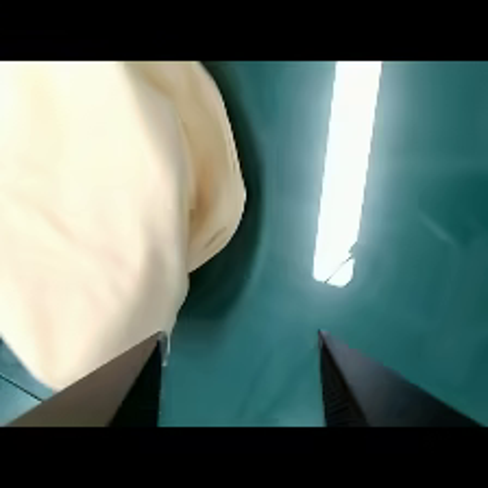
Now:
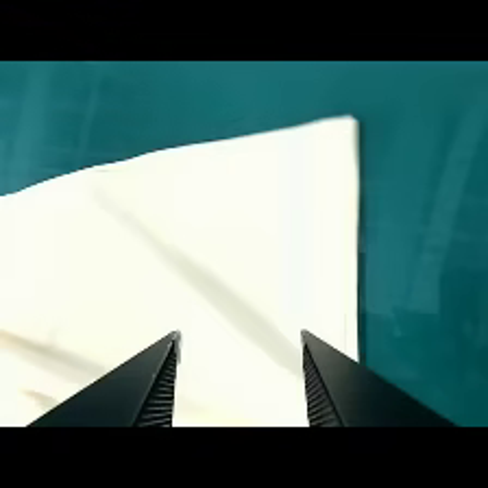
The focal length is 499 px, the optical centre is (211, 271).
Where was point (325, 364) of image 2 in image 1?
on the gripper
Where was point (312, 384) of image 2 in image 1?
on the gripper
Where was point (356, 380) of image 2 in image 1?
on the gripper
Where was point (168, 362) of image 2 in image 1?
on the gripper
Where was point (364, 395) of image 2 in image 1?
on the gripper
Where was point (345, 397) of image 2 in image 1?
on the gripper
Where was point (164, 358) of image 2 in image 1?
on the gripper
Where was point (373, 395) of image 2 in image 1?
on the gripper
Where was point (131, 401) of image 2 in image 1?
on the gripper
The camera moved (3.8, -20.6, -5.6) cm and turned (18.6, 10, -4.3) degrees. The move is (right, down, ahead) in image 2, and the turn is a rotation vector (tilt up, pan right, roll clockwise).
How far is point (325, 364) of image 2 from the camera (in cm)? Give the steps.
Same point in image 1: it moves with the camera, so can't triangulate
Estimated depth ≈ 13.7 cm
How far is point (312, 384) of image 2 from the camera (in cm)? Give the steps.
Same point in image 1: it moves with the camera, so can't triangulate
Estimated depth ≈ 14.9 cm
